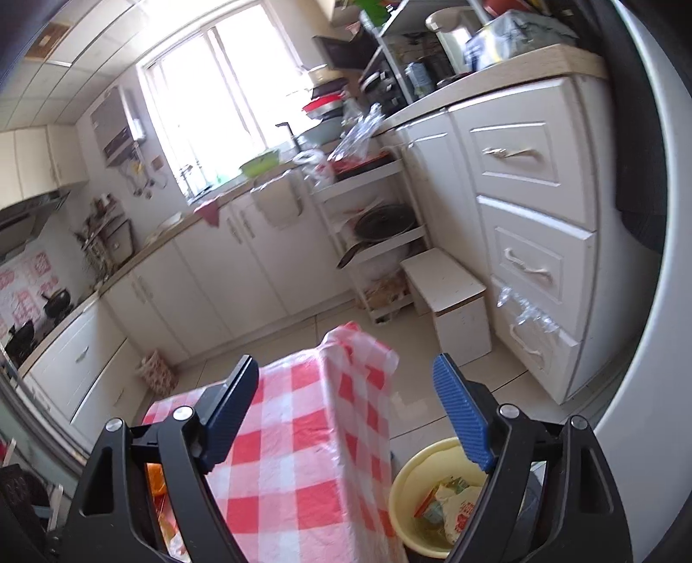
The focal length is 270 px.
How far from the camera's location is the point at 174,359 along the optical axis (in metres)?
1.41

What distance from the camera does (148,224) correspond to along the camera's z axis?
1.51 m

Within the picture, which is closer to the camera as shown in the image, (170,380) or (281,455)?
(281,455)

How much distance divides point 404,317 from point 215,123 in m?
1.72

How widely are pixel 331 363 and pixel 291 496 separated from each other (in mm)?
242

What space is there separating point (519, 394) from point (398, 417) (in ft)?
1.22

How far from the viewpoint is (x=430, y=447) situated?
380 mm

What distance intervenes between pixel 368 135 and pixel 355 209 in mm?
344

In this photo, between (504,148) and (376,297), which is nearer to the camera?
(504,148)

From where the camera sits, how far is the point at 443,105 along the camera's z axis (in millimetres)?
455

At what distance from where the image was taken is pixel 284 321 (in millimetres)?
1394

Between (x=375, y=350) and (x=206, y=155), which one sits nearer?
(x=375, y=350)

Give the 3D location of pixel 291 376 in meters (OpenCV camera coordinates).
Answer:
(-0.091, 0.145, 0.425)

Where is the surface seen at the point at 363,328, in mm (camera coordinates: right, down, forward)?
(79, 170, 1174)

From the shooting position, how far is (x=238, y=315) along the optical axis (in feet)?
4.43

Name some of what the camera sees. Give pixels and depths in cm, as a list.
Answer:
- yellow trash bin (411, 476): 36.4 cm
- small white stool (454, 299): 69.8 cm

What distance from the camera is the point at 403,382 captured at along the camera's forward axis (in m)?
0.84

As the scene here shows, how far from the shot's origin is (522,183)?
1.185ft
